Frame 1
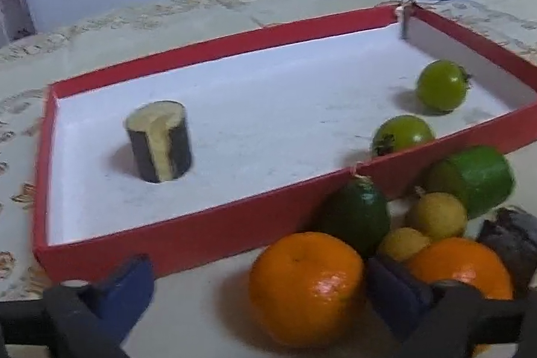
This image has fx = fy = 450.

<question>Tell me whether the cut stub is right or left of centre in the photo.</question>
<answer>Left.</answer>
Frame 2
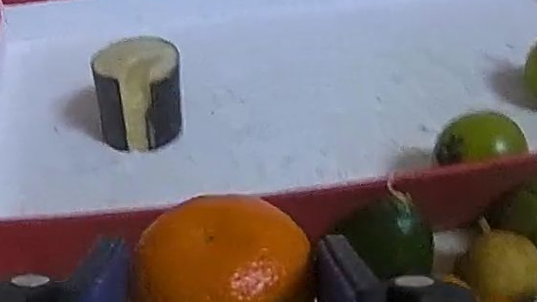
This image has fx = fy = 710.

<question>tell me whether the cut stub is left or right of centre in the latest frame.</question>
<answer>Left.</answer>
